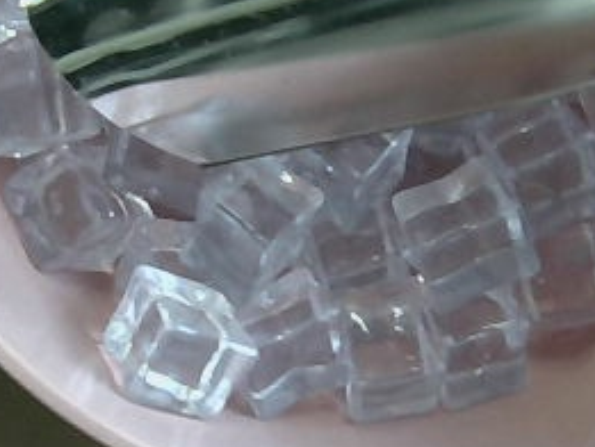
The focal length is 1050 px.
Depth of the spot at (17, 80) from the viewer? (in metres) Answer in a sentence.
From the viewpoint of this photo, the spot at (17, 80) is 0.219 metres away.
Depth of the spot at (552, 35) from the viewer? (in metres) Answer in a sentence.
From the viewpoint of this photo, the spot at (552, 35) is 0.198 metres away.
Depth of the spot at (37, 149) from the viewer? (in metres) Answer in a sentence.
From the viewpoint of this photo, the spot at (37, 149) is 0.226 metres away.
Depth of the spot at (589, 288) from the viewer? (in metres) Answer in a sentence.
From the viewpoint of this photo, the spot at (589, 288) is 0.231 metres away.
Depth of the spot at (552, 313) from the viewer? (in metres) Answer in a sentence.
From the viewpoint of this photo, the spot at (552, 313) is 0.234 metres away.
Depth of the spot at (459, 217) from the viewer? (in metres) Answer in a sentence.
From the viewpoint of this photo, the spot at (459, 217) is 0.228 metres away.
